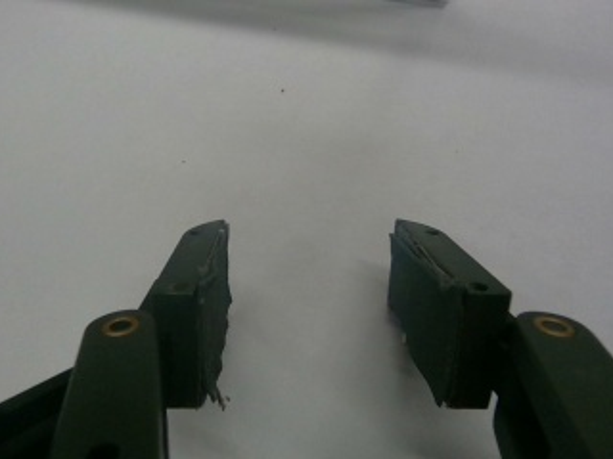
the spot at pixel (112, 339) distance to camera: 0.061 m.
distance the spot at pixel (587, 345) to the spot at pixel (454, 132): 0.096 m.
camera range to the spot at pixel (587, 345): 0.064 m.
